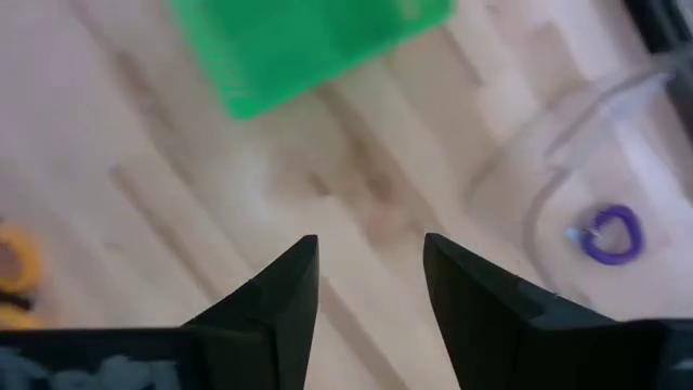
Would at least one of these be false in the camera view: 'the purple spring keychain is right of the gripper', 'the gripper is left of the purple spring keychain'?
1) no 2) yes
1)
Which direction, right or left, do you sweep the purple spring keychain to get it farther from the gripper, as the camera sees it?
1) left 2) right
2)
